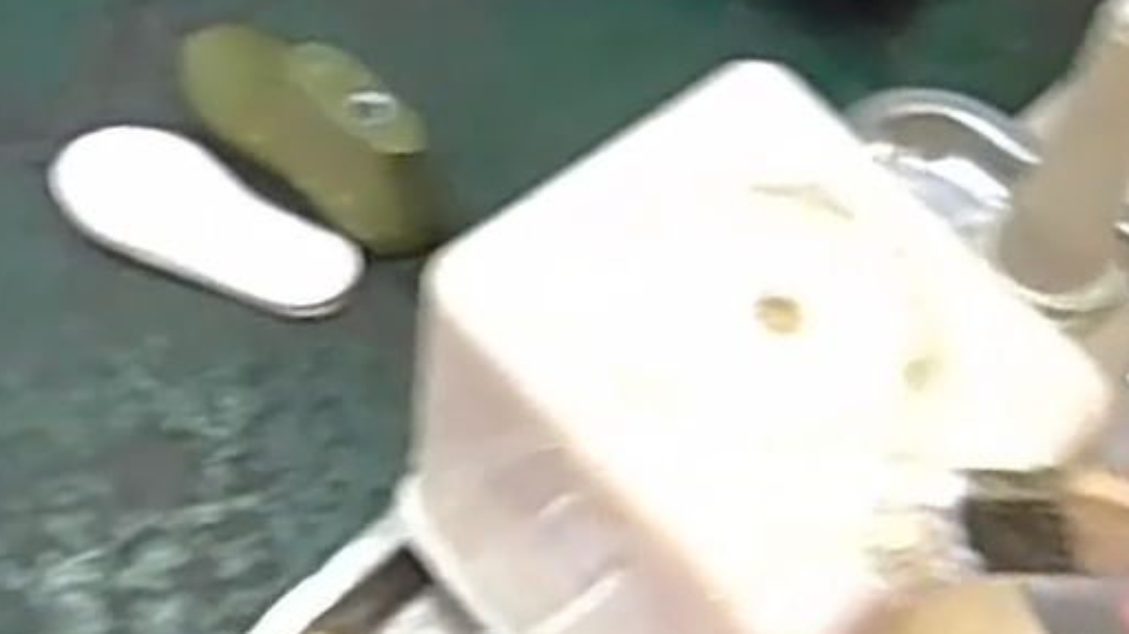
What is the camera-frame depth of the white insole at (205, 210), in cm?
73.4
